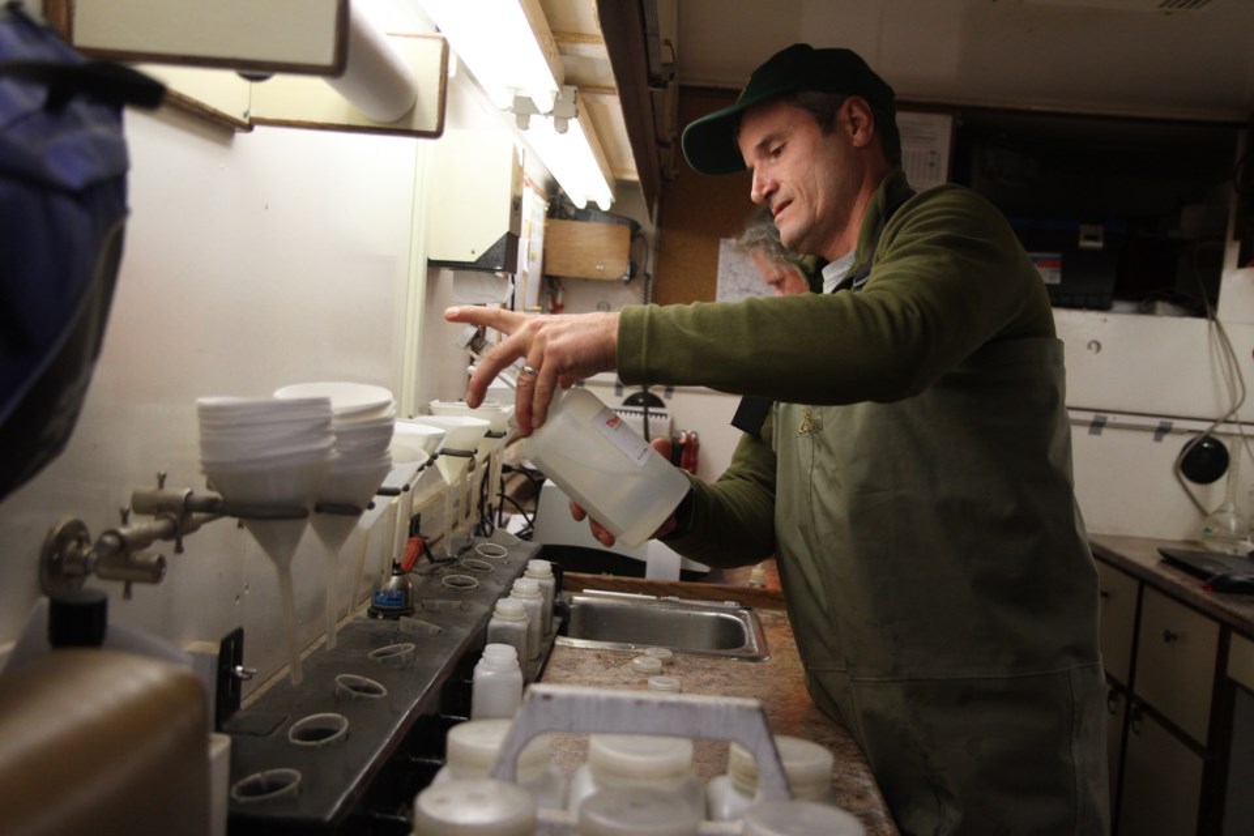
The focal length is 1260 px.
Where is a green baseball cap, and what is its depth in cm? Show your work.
Pixel: (780, 82)
Opposite edges: (683, 145), (864, 62)
Size in the image = √((864 − 683)² + (145 − 62)²) = 199 px
Real size ≈ 23.0 cm
Depth = focal length × real size / size in the image = 1260 × 23.0 / 199 = 145.6 cm
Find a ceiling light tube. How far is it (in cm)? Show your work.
Pixel: (572, 154)
Opposite edges: (550, 115), (606, 210)
Size in the image = √((606 − 550)² + (210 − 115)²) = 110 px
Real size ≈ 19.5 cm
Depth = focal length × real size / size in the image = 1260 × 19.5 / 110 = 223.4 cm
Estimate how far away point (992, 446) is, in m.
1.339
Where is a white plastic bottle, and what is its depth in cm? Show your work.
Pixel: (606, 466)
Opposite edges: (549, 413), (665, 520)
Size in the image = √((665 − 549)² + (520 − 413)²) = 158 px
Real size ≈ 16.2 cm
Depth = focal length × real size / size in the image = 1260 × 16.2 / 158 = 129.2 cm
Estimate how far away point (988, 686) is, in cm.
133.2
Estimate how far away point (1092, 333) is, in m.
3.035
